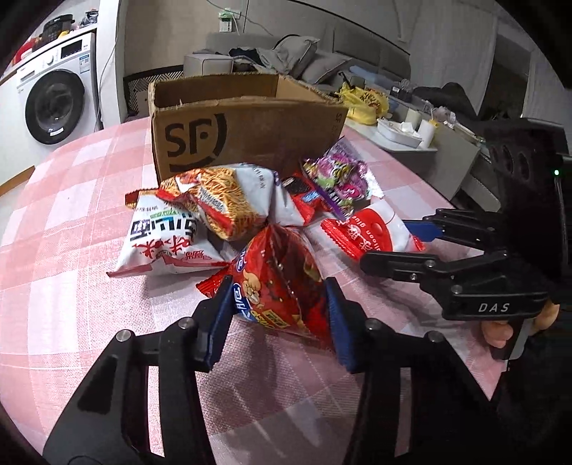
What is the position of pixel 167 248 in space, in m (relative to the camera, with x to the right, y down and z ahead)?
(-0.080, 0.017, 0.141)

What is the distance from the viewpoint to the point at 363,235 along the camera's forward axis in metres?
0.174

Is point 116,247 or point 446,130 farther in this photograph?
point 446,130

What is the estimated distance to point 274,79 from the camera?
34.0 cm

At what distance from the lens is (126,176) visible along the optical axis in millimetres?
259

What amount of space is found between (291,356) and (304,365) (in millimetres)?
12

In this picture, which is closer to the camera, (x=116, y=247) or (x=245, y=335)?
(x=245, y=335)

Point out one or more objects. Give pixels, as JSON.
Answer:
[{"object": "small green light", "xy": [556, 172]}]

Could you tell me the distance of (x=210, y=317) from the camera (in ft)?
0.272

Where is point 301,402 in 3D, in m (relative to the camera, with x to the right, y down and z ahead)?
(0.014, 0.123, 0.115)

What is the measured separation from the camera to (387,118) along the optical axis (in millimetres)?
1197

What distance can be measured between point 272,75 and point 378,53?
3.353 meters

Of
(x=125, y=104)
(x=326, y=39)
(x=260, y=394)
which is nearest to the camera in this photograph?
(x=260, y=394)

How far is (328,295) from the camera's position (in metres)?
0.109

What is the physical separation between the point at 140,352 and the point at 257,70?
1696mm

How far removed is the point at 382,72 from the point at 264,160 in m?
3.641

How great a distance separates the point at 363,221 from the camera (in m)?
0.178

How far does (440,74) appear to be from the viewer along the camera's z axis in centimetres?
242.4
